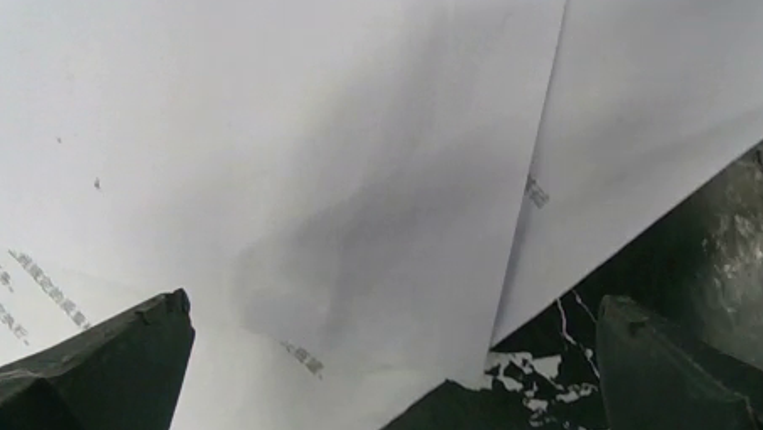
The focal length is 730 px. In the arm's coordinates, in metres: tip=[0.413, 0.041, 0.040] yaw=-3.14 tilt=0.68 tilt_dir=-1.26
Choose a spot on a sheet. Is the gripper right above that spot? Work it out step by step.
Sheet: at (154, 48)
Going straight down, the gripper lands at: (412, 279)
Error right in the image: about -0.063 m
Error up in the image: about 0.053 m
Image right, in the arm's axes = (cos(yaw), sin(yaw)) = (cos(-3.14), sin(-3.14)) = (-1.000, -0.002)
Image up, in the arm's axes = (-sin(yaw), cos(yaw)) = (0.002, -1.000)
Move = error right * image right + error up * image up = -0.063 * (-1.000, -0.002) + 0.053 * (0.002, -1.000) = (0.063, -0.053) m
Target = tip + move = (0.413, 0.041) + (0.063, -0.053) = (0.476, -0.012) m
Length of the move = sqrt(0.063^2 + (-0.053)^2) = 0.082 m
Lined up (within 0.02 m)? 0.082 >= 0.02, so no
